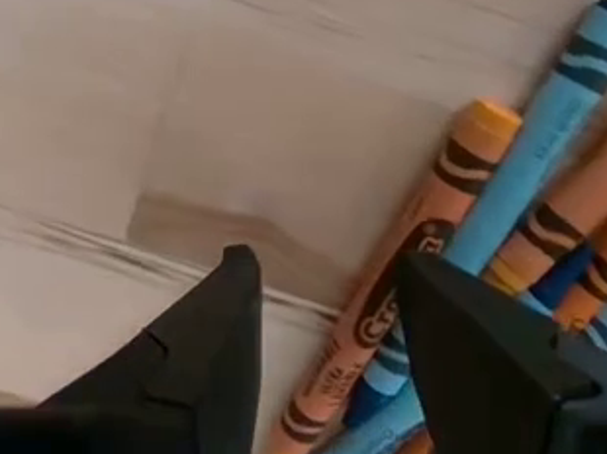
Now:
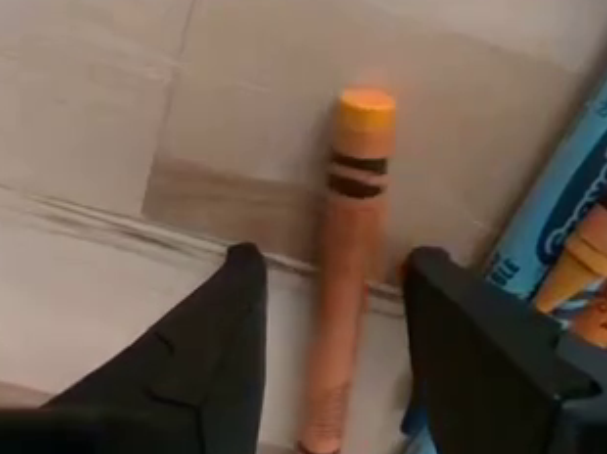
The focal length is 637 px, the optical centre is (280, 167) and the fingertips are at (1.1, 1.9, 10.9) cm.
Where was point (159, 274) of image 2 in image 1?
[138, 293]
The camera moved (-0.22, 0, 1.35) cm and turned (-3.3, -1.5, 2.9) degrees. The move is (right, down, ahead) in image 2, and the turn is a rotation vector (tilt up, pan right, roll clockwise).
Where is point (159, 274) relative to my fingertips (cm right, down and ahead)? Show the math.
Match in image 1: (138, 293)
Lens distortion: small, but the point shifts too little to triangulate reliably
Depth ~ 10.8 cm
Right of the camera = (x - centre x) * depth / focal length = (159 - 280) * 10.8 / 637 = -2.1 cm
Down from the camera = (y - centre y) * depth / focal length = (274 - 167) * 10.8 / 637 = 1.8 cm
Offset = (right, down, depth) - fingertips = (-2.1, 1.8, 10.8) - (1.1, 1.9, 10.9) = (-3.2, -0.1, -0.1) cm
Between the fingers? maybe
